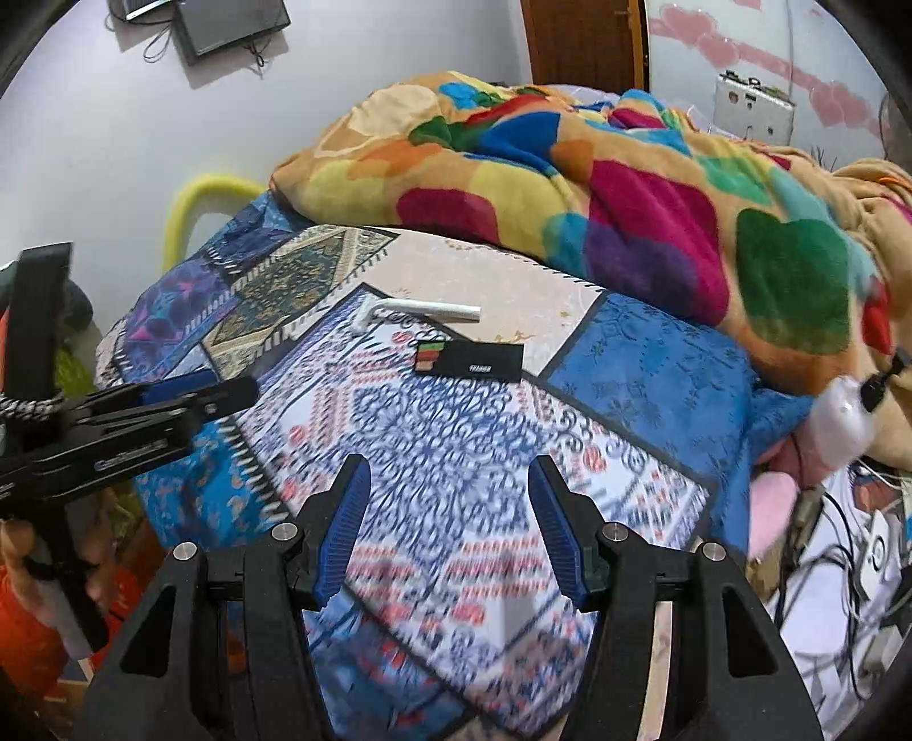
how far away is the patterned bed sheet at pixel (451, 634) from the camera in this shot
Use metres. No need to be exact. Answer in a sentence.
The patterned bed sheet at pixel (451, 634) sits 0.14 m from the camera.
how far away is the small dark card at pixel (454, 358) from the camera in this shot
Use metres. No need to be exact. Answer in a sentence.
The small dark card at pixel (454, 358) sits 0.24 m from the camera.
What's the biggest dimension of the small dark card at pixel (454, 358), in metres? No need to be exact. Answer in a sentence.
The estimate for the length of the small dark card at pixel (454, 358) is 0.07 m.
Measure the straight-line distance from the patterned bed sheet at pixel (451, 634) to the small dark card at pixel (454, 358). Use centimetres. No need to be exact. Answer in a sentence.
The estimated distance from the small dark card at pixel (454, 358) to the patterned bed sheet at pixel (451, 634) is 17 cm.
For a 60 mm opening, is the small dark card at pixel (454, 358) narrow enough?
yes
